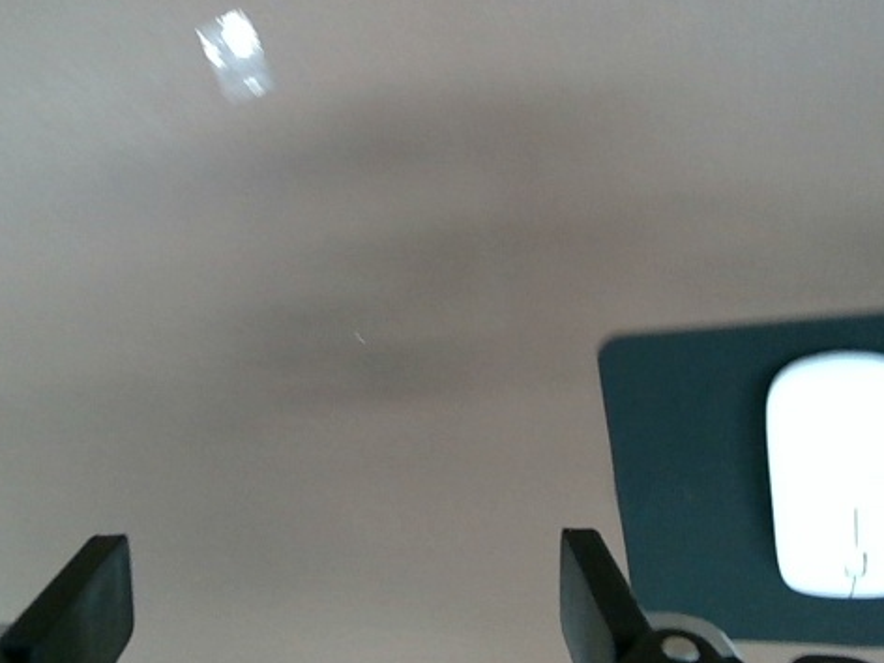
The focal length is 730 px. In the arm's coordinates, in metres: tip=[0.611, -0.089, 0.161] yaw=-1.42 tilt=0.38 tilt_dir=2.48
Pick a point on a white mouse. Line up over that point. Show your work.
White mouse: pixel (853, 450)
Where the gripper would land: (479, 282)
Gap right in the picture ≈ 0.152 m
Gap up in the picture ≈ -0.053 m
Picture right, in the arm's axes = (cos(yaw), sin(yaw)) = (cos(-1.42), sin(-1.42)) = (0.150, -0.989)
Picture up, in the arm's axes = (-sin(yaw), cos(yaw)) = (0.989, 0.150)
Move = gap right × picture right + gap up × picture up = 0.152 × (0.150, -0.989) + (-0.053) × (0.989, 0.150) = (-0.030, -0.158) m
Goal = tip + move = (0.611, -0.089) + (-0.030, -0.158) = (0.581, -0.247) m
Length of the move = √((-0.030)² + (-0.158)²) = 0.161 m
Already lined up (within 0.02 m)? 0.161 ≥ 0.02, so no
